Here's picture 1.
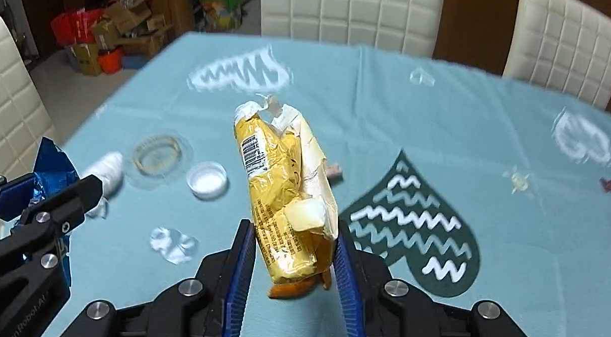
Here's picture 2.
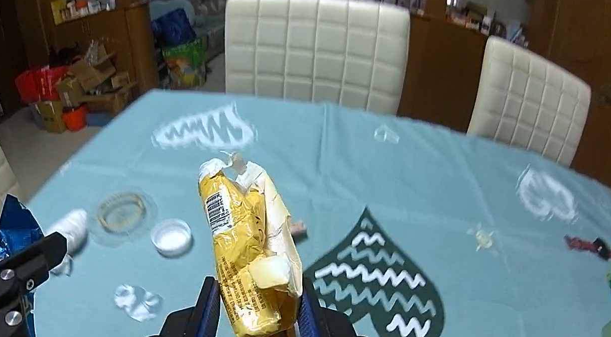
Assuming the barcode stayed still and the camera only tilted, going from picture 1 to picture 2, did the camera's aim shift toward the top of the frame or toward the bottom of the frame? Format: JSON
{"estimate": "toward the top of the frame"}

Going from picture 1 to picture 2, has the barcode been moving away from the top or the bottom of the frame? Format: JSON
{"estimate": "the top"}

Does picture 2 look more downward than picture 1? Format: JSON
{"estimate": "no"}

